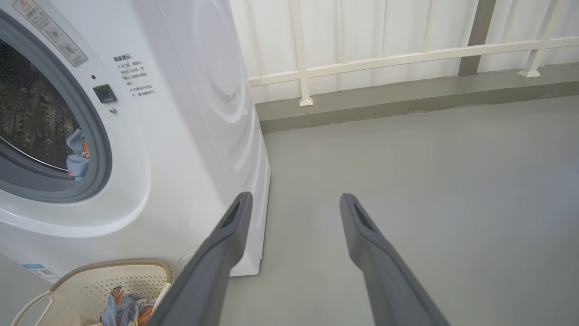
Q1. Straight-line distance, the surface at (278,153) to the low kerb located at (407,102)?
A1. Around 62.7 centimeters

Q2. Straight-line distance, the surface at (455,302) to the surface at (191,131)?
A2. Around 54.9 centimeters

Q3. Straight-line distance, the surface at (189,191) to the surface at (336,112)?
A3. Around 83.6 centimeters

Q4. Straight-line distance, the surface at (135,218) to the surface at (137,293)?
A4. Around 24.5 centimeters

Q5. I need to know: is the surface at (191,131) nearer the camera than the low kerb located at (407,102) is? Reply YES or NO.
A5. YES

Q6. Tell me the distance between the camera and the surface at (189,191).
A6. Around 34.5 centimeters

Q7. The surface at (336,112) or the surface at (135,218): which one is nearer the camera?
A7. The surface at (135,218)

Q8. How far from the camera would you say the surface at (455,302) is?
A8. Around 40.5 centimeters

